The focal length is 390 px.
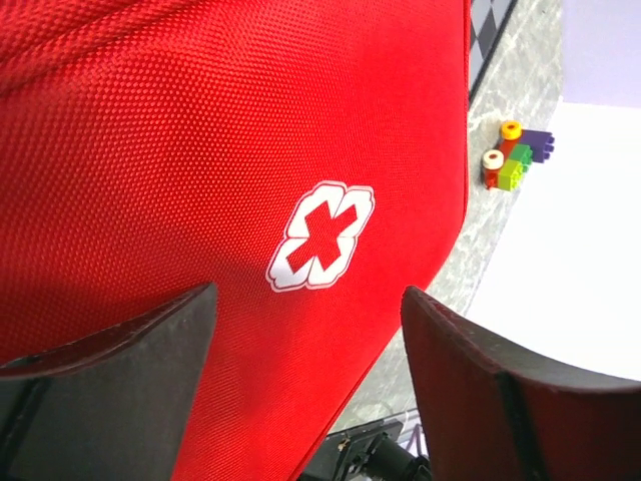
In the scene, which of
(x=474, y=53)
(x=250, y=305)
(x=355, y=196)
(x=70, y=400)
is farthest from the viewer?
(x=474, y=53)

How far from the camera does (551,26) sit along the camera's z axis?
60.3 cm

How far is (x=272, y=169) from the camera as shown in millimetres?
150

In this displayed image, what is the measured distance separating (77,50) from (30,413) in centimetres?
8.5

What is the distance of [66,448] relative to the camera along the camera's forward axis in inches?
2.62

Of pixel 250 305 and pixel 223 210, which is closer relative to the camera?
pixel 223 210

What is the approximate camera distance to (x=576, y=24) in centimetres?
63.5

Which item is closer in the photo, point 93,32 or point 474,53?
point 93,32

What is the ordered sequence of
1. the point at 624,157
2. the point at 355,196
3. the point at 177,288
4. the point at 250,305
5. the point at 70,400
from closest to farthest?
the point at 70,400
the point at 177,288
the point at 250,305
the point at 355,196
the point at 624,157

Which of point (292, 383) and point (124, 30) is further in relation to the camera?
point (292, 383)

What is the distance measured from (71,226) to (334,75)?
10.9cm

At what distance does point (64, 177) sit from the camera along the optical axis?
10.2cm

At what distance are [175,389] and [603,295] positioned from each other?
82.1 cm

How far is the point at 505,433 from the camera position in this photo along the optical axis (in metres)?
0.064

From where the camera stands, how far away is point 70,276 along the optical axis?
11.0 cm

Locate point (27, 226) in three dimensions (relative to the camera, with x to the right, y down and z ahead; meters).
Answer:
(-0.075, -0.004, 0.099)

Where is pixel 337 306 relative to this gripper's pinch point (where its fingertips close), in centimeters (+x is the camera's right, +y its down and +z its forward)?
(1.6, 1.6, 6.1)

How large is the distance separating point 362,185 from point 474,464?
135 millimetres

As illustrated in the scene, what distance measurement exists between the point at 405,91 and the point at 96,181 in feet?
0.483

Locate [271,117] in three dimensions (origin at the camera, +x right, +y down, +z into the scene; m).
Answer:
(-0.017, -0.045, 0.142)

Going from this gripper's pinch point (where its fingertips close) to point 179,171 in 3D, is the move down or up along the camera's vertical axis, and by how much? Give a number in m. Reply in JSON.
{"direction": "up", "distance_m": 0.040}

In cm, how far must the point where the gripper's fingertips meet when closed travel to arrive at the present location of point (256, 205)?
3.6

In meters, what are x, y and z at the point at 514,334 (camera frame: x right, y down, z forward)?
(0.386, 0.180, 0.769)

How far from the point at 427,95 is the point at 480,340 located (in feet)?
0.513

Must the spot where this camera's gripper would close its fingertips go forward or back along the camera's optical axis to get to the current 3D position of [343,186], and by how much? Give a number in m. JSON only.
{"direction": "forward", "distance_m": 0.033}

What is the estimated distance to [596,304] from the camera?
28.00 inches

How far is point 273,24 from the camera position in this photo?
13.1 centimetres
